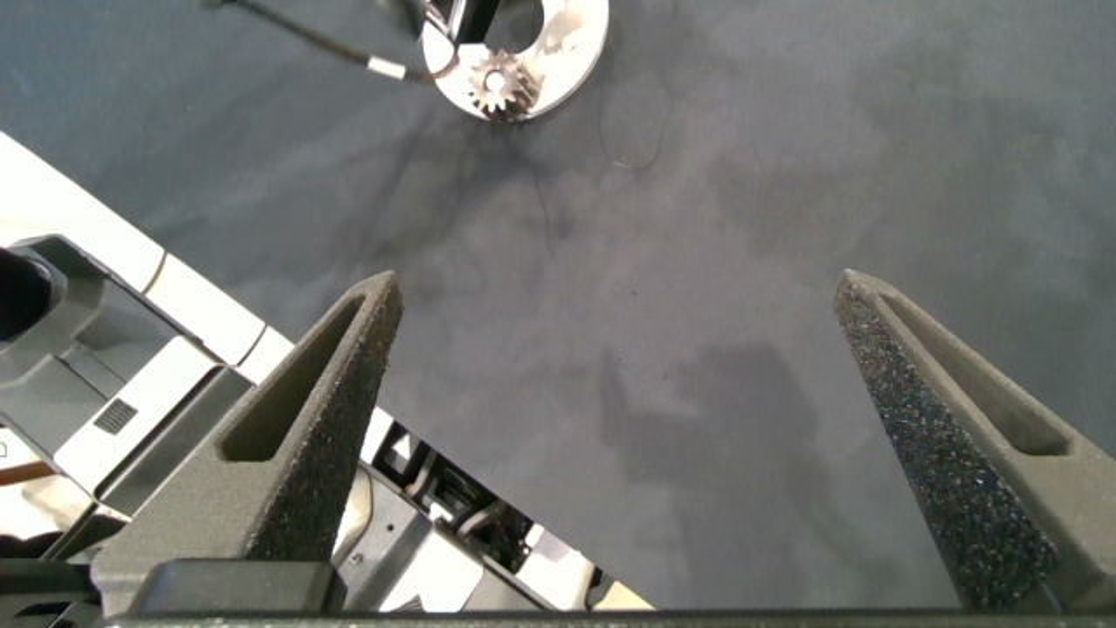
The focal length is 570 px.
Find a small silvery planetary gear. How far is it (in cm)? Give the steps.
Position in the image: (501, 81)
Edges: (477, 64), (525, 112)
Size in the image = √((525 - 477)² + (112 - 64)²) = 68 px
Real size ≈ 4.9 cm
Depth = focal length × real size / size in the image = 570 × 4.9 / 68 = 41.1 cm
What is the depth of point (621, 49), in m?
0.38
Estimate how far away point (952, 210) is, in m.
0.32
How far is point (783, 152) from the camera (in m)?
0.35
